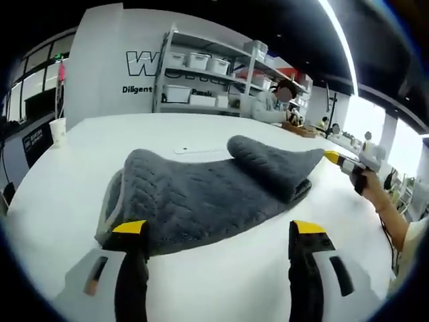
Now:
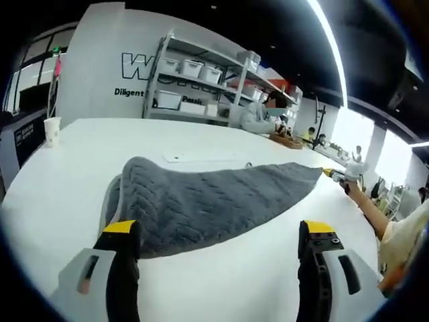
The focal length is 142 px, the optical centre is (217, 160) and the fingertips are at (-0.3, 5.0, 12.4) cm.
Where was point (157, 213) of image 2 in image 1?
[157, 207]
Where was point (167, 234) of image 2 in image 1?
[167, 230]
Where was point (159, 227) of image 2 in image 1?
[159, 222]
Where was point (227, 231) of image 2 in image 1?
[235, 226]
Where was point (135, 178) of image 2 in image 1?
[134, 170]
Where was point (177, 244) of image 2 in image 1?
[179, 241]
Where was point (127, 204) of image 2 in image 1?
[126, 199]
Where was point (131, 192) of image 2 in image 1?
[130, 186]
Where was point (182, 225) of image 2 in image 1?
[184, 220]
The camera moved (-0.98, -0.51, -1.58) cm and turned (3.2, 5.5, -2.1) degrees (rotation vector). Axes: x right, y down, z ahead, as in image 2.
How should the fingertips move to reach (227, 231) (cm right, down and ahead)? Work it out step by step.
Same point in image 1: (235, 226)
Lens distortion: small
Corrected for the turn = (235, 226) rotated by (-3.2, -5.5, 2.1) degrees = (219, 236)
Disparity in x = 219 - 227 = -8 px, too small to triangulate
Depth by eye ~ 17.5 cm
Right of the camera ~ 1.4 cm
Down from the camera ~ 9.6 cm
Offset = (right, down, depth) - fingertips = (1.4, 9.6, 17.5) - (-0.3, 5.0, 12.4) = (1.7, 4.6, 5.1) cm
Would closing now pinch that exact spot? no
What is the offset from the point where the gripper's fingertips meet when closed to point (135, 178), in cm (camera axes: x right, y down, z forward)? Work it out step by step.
Same point in image 1: (134, 170)
Lens distortion: too large to triangulate
Depth by eye ~ 17.2 cm
Right of the camera ~ -11.4 cm
Down from the camera ~ 2.4 cm
Offset = (right, down, depth) - fingertips = (-11.4, 2.4, 17.2) - (-0.3, 5.0, 12.4) = (-11.1, -2.6, 4.8) cm
Would closing now pinch that exact spot? no
